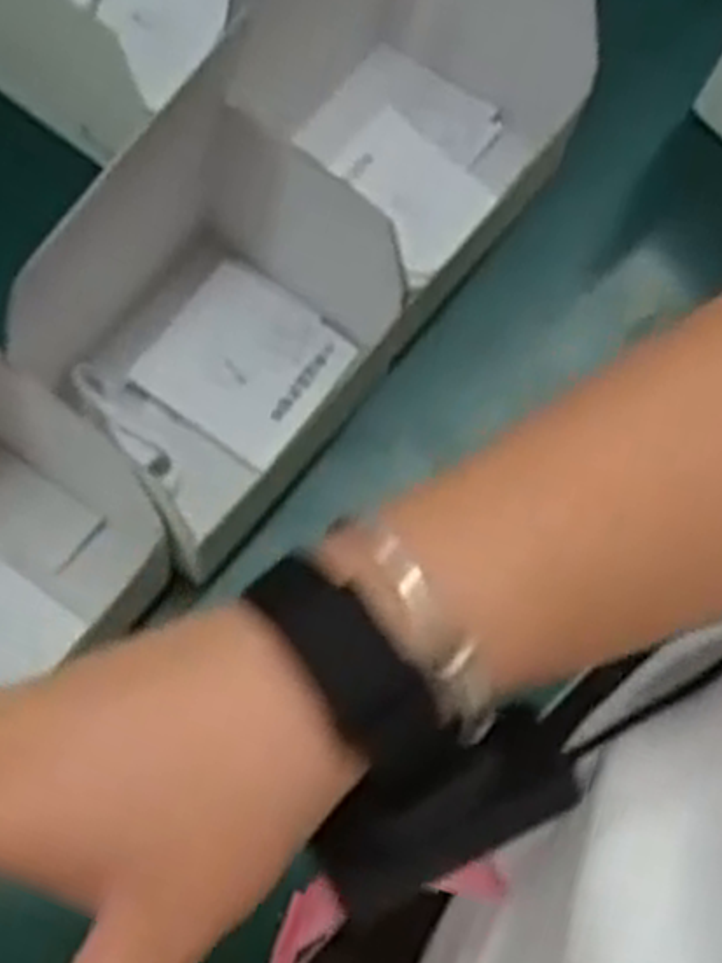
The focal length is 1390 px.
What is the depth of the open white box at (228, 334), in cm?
62.9
